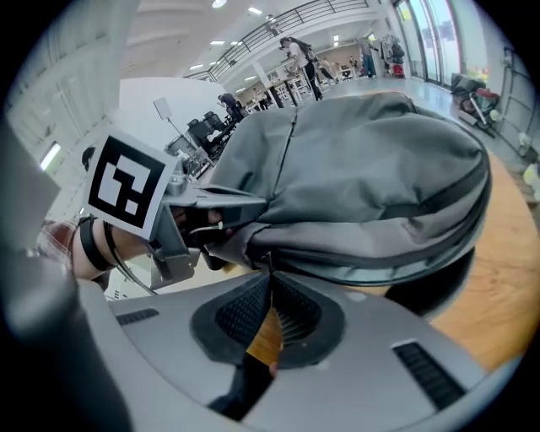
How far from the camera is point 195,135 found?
2.539 metres
